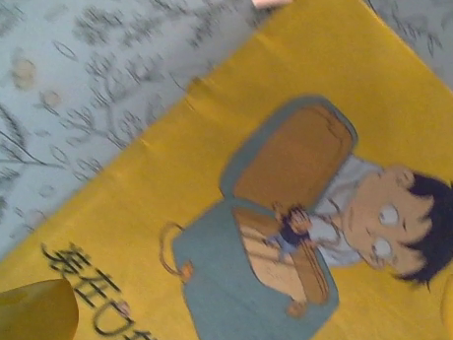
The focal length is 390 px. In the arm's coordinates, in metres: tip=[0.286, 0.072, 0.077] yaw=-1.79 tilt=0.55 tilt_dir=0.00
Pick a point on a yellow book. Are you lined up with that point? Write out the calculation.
Yellow book: pixel (275, 239)
Where the gripper would land: (276, 260)
Gap right in the image ≈ -0.001 m
Gap up in the image ≈ 0.007 m
Image right, in the arm's axes = (cos(yaw), sin(yaw)) = (cos(-1.79), sin(-1.79)) = (-0.217, -0.976)
Image up, in the arm's axes = (-sin(yaw), cos(yaw)) = (0.976, -0.217)
Move = gap right * image right + gap up * image up = -0.001 * (-0.217, -0.976) + 0.007 * (0.976, -0.217) = (0.007, -0.001) m
New position = tip + move = (0.286, 0.072) + (0.007, -0.001) = (0.293, 0.071) m
Distance to move = sqrt(0.007^2 + (-0.001)^2) = 0.007 m
Lined up (within 0.02 m)? 0.007 < 0.02, so yes
